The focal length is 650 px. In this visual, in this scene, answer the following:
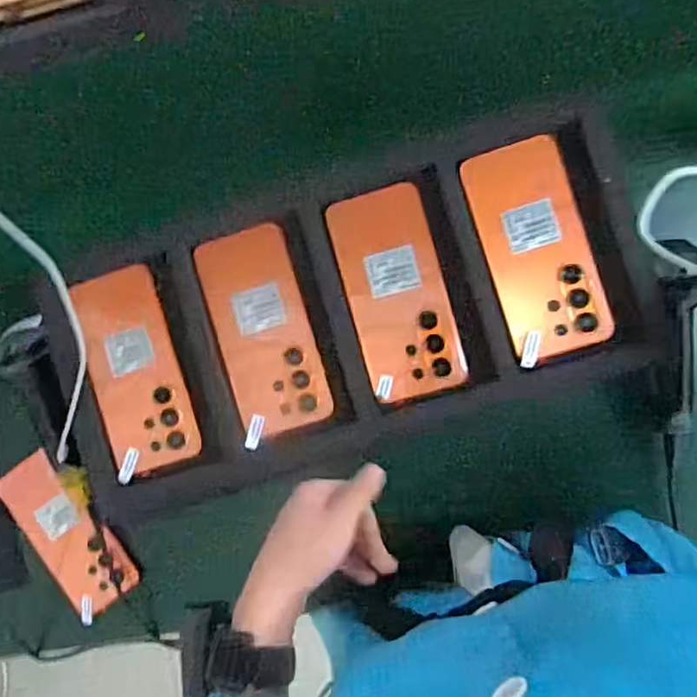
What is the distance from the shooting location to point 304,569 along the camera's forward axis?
0.45 m

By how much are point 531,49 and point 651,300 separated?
23.8cm

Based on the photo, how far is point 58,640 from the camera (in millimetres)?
675

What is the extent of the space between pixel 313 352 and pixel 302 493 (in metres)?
0.11

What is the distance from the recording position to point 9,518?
0.68m

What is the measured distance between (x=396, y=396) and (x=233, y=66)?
28.4cm

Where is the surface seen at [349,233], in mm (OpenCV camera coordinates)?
(1, -94, 529)

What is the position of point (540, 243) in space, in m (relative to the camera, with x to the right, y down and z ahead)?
(0.152, -0.083, 0.516)

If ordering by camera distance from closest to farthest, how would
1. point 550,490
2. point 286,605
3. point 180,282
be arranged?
1. point 286,605
2. point 180,282
3. point 550,490

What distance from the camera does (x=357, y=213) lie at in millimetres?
527

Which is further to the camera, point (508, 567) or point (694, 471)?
point (694, 471)

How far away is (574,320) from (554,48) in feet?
0.67

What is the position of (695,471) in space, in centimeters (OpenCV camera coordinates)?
(34.5, 12.2, 64.7)

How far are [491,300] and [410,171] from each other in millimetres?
122

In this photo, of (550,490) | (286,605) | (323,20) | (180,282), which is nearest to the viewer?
(286,605)

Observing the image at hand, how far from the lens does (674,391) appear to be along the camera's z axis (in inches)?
22.64

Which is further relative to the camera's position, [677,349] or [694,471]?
[694,471]

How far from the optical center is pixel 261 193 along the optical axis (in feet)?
1.74

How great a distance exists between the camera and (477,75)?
491mm

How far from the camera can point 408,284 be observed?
52.8cm

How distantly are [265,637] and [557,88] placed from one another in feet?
1.47

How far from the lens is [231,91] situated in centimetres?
49.7

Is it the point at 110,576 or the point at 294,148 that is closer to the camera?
the point at 294,148
